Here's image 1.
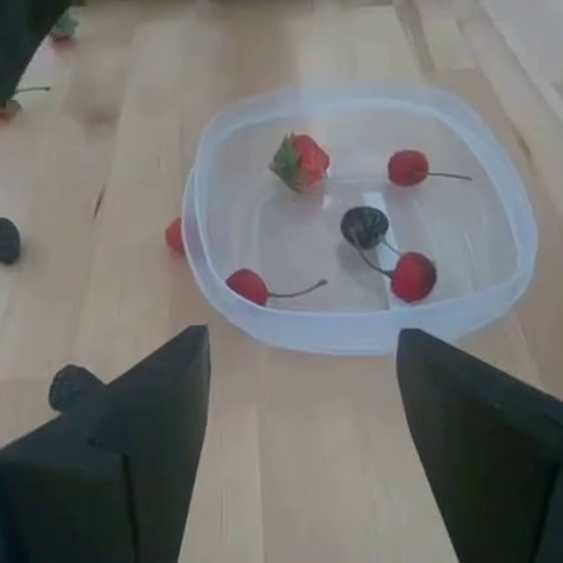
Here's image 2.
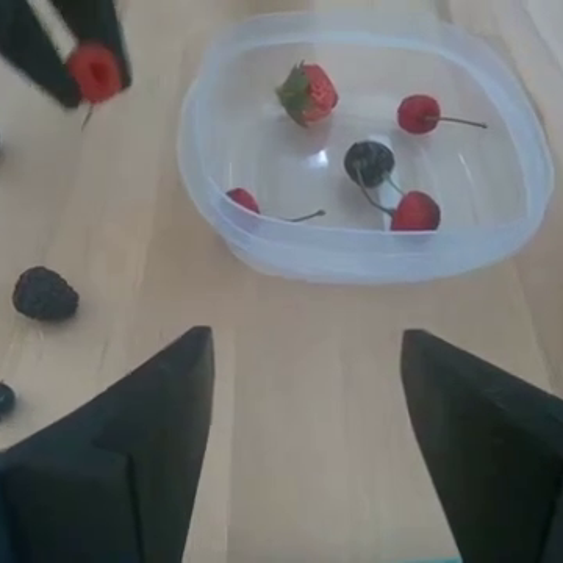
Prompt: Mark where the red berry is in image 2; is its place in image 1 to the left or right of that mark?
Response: right

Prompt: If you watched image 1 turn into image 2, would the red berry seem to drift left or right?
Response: left

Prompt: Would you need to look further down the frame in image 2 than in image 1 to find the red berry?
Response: no

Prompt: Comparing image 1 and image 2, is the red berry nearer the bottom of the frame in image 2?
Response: no

